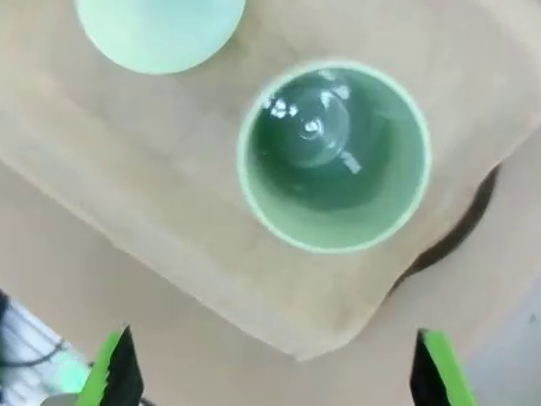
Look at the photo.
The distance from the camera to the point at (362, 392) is 0.446 meters.
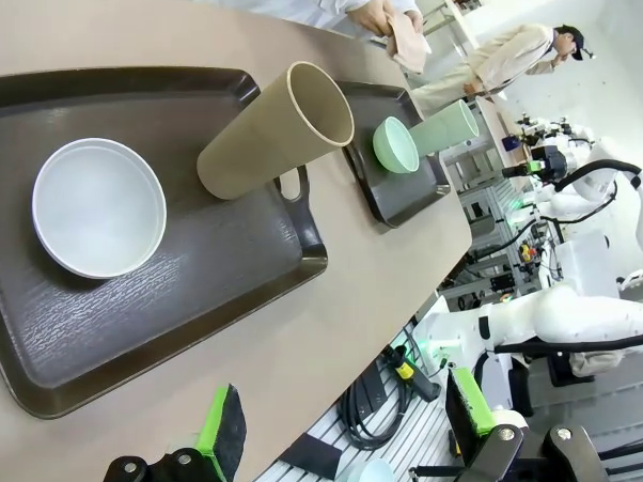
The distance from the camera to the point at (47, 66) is 0.297 meters.
